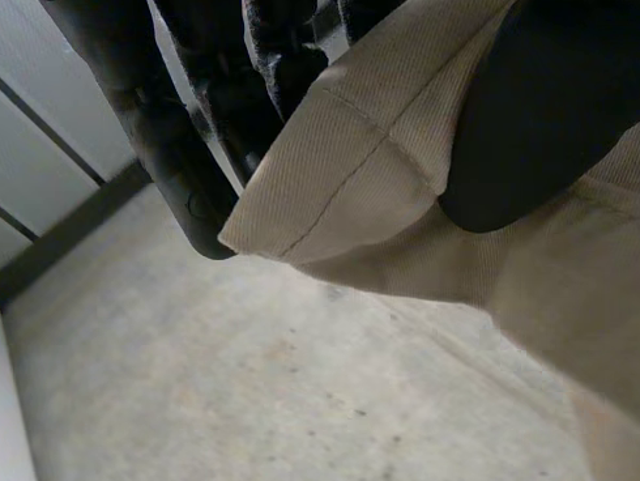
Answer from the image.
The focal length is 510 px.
What depth does the camera see point (35,292) at, in metres?
1.246
Which is nearer to the camera, would you say: point (551,479) or point (39,330)?
point (551,479)
what is distance of point (277,353) to the camera
Give it in metres.
0.776
